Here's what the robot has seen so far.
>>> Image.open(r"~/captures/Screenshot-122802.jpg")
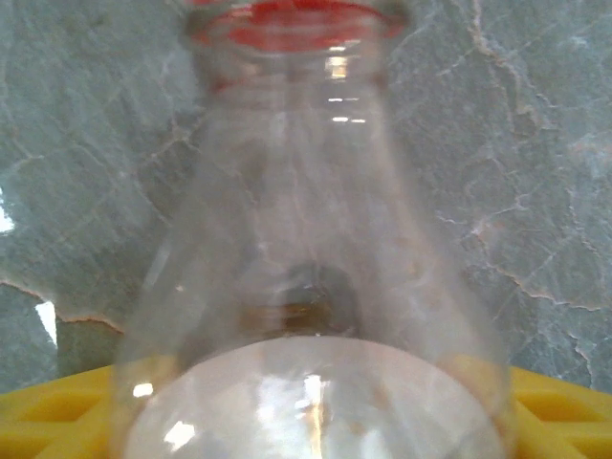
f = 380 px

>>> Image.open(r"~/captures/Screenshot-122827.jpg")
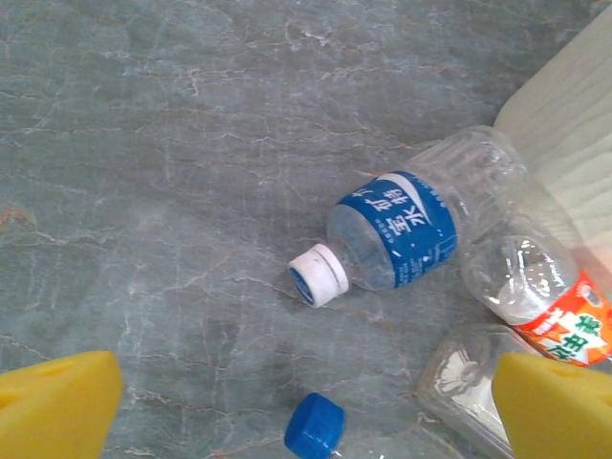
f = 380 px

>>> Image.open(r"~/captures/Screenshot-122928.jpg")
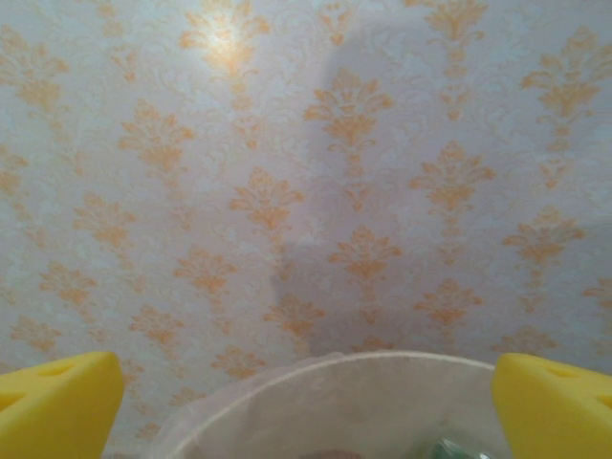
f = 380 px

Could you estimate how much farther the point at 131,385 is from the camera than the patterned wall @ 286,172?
0.150 m more distance.
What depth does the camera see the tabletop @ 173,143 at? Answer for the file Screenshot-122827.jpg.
Looks like 0.248 m.
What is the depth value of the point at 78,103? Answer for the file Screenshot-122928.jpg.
Looks like 0.269 m.
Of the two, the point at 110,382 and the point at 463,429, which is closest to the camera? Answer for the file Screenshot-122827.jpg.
It's the point at 110,382.
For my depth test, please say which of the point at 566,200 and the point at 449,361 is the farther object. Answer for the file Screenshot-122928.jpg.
Probably the point at 566,200.
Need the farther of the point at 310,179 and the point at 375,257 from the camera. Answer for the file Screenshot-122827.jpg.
The point at 310,179 lies farther out.
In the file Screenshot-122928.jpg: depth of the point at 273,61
The point at 273,61 sits about 0.245 m away.
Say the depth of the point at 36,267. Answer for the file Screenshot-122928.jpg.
0.354 m.
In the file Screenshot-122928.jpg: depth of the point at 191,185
Roughly 0.297 m from the viewpoint.
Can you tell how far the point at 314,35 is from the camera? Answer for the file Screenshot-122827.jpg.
0.298 m.
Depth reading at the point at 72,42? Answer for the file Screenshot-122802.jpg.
It's about 0.075 m away.
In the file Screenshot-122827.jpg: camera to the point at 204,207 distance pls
It's 0.241 m away.
